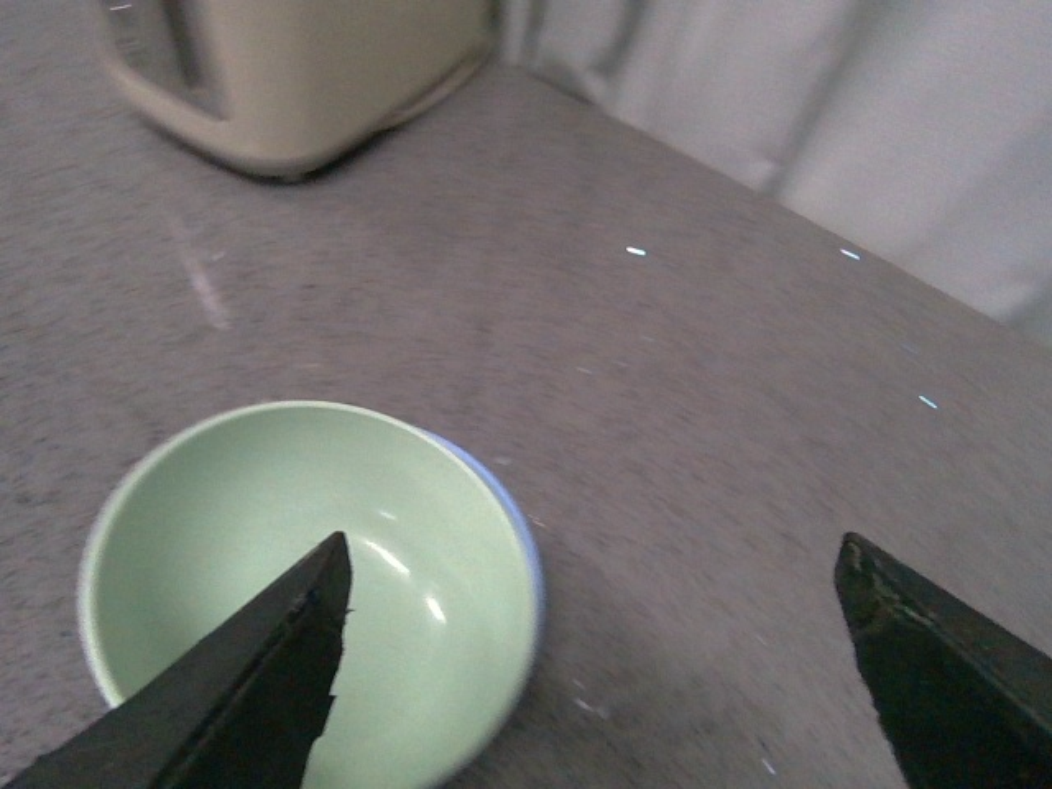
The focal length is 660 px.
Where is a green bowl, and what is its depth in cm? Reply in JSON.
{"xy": [232, 500], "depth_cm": 24.4}
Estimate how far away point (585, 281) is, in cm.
41.1
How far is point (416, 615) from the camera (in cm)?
26.0
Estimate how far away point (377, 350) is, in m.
0.356
